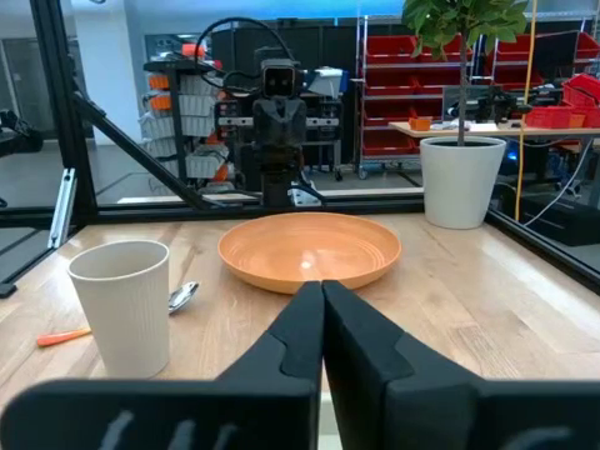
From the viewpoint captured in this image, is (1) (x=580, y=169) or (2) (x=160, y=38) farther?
(2) (x=160, y=38)

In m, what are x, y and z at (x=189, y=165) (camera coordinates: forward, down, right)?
(2.775, -0.413, -0.772)

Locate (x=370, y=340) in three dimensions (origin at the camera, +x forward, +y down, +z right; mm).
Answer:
(70, 20, 12)

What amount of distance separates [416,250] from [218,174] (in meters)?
2.502

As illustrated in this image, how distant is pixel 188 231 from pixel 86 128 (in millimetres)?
259

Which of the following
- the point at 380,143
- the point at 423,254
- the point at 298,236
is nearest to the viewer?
the point at 423,254

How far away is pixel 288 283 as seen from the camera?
444 millimetres

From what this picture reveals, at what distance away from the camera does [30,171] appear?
3879mm

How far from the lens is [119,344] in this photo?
1.043 ft

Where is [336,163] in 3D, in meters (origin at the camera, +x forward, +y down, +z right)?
(3.731, -0.568, 0.332)

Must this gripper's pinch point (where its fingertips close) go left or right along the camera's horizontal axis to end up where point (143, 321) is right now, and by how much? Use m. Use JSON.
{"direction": "left", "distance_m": 0.131}

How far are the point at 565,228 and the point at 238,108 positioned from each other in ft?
8.789

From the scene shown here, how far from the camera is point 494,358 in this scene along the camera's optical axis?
36.1 centimetres

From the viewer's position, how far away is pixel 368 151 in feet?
12.929

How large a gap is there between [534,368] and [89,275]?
382 millimetres

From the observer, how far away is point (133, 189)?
3.298 m

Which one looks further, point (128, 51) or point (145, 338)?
point (128, 51)

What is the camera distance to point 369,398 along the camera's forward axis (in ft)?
0.214

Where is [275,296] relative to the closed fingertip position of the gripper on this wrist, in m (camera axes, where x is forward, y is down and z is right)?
(0.358, 0.064, -0.034)

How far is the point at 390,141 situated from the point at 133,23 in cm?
316.5

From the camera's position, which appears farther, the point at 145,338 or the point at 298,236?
the point at 298,236

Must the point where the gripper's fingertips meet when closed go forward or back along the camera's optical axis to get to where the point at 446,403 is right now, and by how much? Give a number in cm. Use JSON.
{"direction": "back", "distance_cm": 6.8}

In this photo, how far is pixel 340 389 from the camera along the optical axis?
0.083 meters

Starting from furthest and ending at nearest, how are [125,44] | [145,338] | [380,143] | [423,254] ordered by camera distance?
1. [125,44]
2. [380,143]
3. [423,254]
4. [145,338]

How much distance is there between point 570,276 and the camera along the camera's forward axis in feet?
1.644

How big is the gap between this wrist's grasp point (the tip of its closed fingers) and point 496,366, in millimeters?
306

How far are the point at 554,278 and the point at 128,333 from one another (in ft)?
1.589
